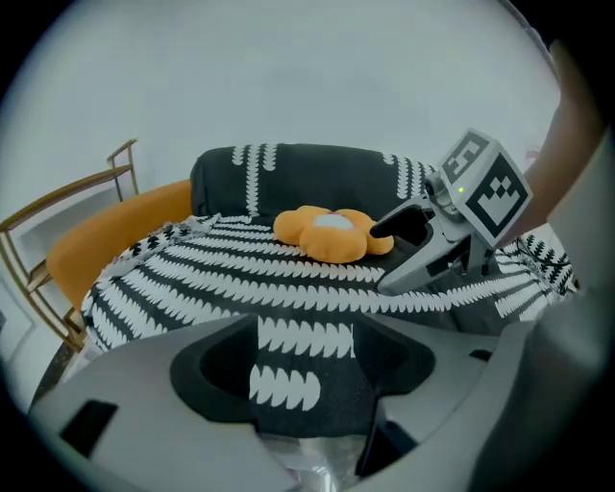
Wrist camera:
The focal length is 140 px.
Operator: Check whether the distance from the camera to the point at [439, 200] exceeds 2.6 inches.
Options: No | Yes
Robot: Yes
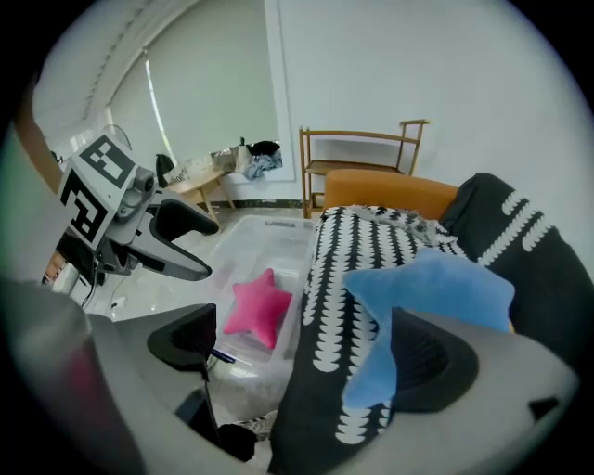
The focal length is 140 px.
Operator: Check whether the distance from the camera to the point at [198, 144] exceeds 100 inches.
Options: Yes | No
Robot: No
